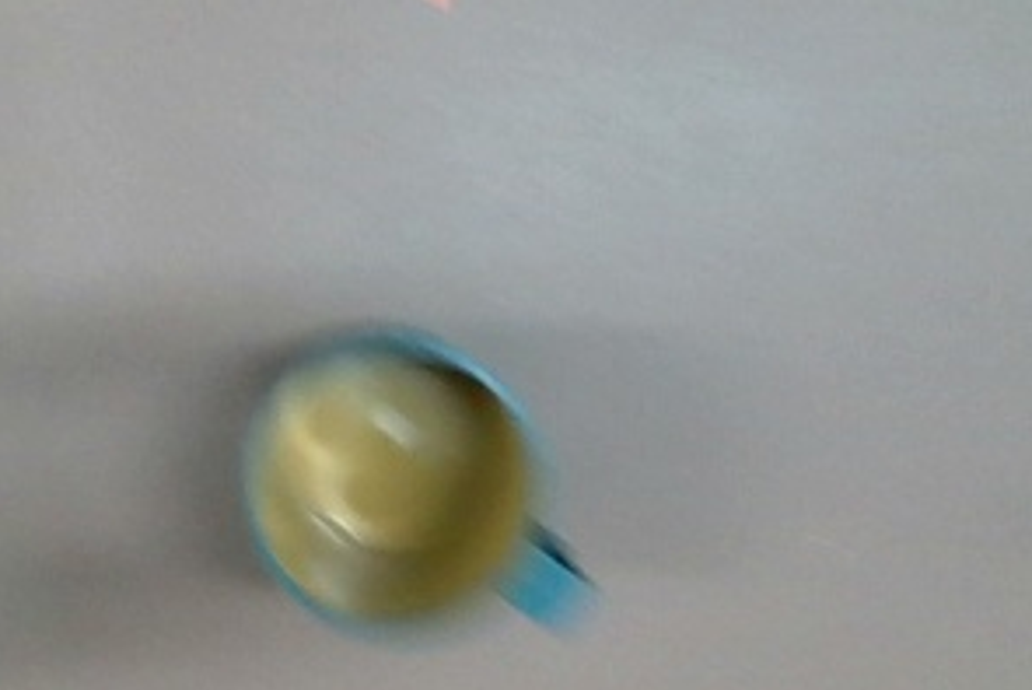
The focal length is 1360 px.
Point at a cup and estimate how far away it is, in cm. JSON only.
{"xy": [397, 474], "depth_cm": 45.0}
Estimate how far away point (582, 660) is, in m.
0.473
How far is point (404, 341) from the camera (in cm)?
44.3
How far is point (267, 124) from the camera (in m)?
0.453
